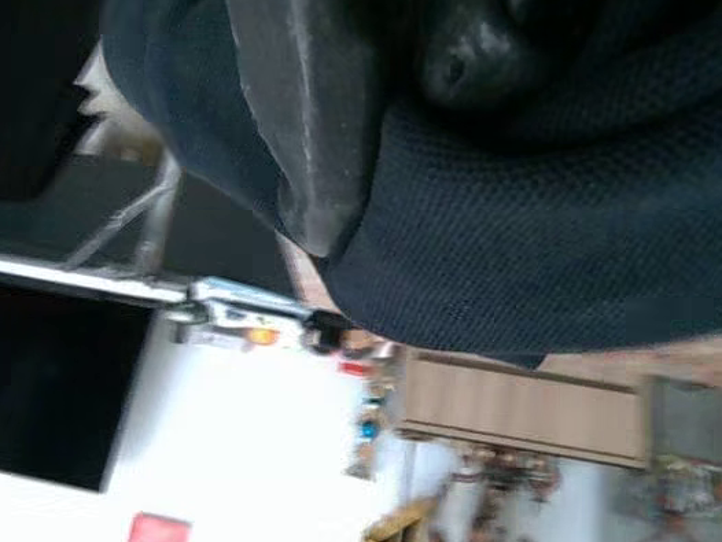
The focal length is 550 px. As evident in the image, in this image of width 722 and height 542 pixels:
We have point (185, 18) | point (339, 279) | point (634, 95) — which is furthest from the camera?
point (185, 18)

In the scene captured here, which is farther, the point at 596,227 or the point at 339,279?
the point at 339,279

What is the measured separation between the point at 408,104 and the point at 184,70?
2.88 inches

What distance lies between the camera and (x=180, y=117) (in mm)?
123

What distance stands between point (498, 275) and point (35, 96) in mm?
1022

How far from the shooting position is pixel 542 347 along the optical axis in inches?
2.92

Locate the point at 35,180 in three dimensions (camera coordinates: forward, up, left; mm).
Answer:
(881, 146, 526)

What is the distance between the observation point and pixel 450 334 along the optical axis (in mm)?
76

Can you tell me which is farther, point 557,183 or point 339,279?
point 339,279

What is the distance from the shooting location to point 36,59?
0.889 meters

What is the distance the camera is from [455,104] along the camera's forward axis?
0.063 meters

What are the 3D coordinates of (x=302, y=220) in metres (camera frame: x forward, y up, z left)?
(0.083, 0.008, 0.009)

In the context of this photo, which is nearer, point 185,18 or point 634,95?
point 634,95

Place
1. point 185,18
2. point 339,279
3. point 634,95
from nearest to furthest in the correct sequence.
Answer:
1. point 634,95
2. point 339,279
3. point 185,18

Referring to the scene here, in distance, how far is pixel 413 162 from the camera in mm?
63

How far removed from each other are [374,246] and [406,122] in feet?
0.061

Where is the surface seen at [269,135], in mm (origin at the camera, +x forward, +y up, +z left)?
(71, 18, 12)

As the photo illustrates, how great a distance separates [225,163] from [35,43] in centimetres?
98.3

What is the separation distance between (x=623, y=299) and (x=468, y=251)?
0.019 metres

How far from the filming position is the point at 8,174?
2.834 feet

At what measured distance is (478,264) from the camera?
6.6 centimetres

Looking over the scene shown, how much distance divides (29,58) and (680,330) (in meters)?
1.057

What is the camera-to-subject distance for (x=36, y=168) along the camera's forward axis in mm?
883
